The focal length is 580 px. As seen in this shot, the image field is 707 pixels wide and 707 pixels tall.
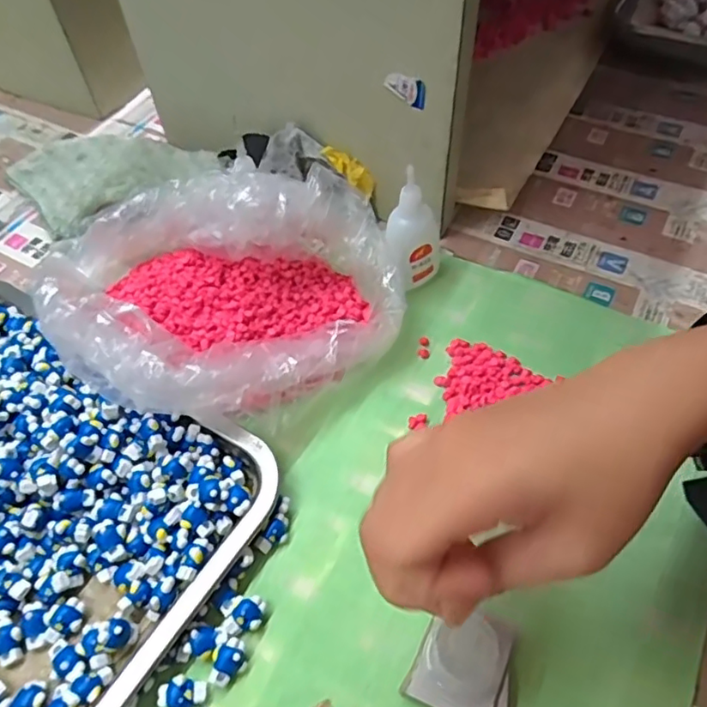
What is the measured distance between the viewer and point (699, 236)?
0.44 meters

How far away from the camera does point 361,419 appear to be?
374 millimetres

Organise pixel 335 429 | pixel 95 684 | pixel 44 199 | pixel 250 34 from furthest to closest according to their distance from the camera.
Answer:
pixel 44 199
pixel 250 34
pixel 335 429
pixel 95 684

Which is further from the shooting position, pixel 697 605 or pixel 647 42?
pixel 647 42

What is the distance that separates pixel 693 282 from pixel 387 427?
0.812 ft

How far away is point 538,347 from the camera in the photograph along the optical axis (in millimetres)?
395

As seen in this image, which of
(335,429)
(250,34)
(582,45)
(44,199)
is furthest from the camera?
(582,45)

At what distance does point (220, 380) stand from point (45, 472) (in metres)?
0.11

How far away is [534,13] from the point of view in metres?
0.61

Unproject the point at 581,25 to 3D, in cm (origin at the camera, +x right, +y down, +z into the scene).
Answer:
(23.3, -33.5, 59.5)

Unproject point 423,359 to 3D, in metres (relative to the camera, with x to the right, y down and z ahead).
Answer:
(0.048, 0.004, 0.400)

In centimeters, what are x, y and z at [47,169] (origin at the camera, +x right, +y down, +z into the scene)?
(-28.0, -16.9, 53.4)

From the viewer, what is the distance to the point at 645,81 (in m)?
0.56

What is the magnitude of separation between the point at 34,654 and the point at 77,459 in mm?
100

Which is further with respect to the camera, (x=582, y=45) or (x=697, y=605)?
(x=582, y=45)

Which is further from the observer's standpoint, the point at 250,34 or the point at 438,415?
the point at 250,34

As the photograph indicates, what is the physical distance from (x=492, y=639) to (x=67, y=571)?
224mm

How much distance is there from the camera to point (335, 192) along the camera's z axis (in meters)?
0.40

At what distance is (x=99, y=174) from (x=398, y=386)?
345mm

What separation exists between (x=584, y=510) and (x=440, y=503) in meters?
0.05

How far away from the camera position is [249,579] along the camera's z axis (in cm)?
31.6

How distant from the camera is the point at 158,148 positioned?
51.4 cm

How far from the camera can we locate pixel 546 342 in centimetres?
39.6
